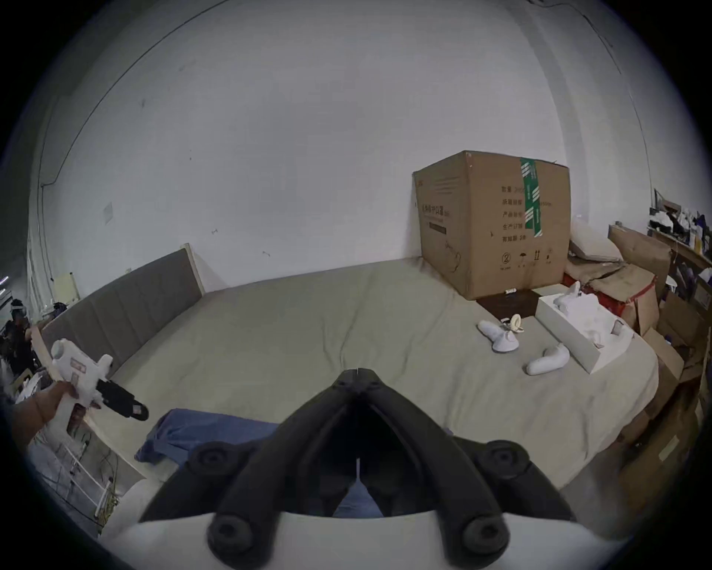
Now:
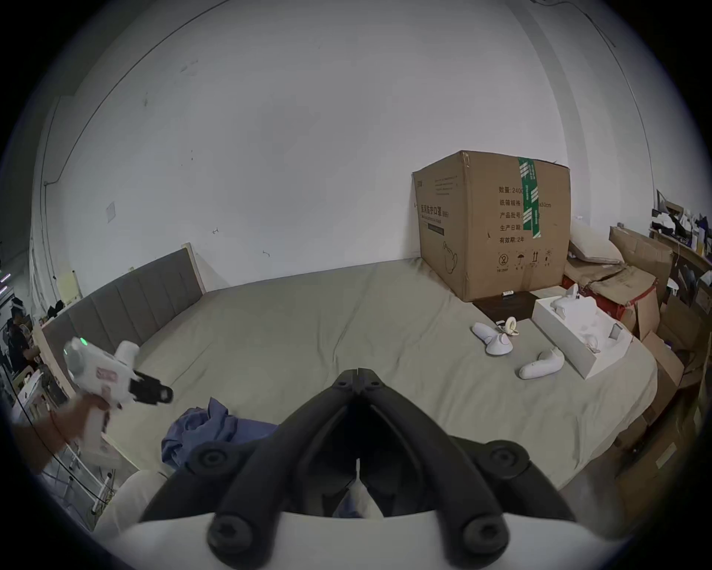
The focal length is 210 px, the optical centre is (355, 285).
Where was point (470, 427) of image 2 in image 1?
[481, 423]
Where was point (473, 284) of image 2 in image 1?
[476, 282]
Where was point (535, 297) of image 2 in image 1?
[538, 295]
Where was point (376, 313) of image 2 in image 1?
[381, 312]
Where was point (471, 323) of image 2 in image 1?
[476, 320]
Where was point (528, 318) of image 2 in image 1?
[532, 315]
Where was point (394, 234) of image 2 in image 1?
[395, 234]
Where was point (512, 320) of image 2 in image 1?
[517, 317]
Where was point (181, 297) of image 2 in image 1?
[180, 298]
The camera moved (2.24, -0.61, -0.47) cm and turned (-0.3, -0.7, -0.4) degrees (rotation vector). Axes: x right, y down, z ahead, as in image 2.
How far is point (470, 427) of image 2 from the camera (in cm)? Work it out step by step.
In image 1: (481, 423)
Lens distortion: too large to triangulate
Depth ≈ 27.7 cm
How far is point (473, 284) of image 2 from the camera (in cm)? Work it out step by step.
In image 1: (476, 282)
Lens distortion: too large to triangulate
Depth ≈ 64.9 cm
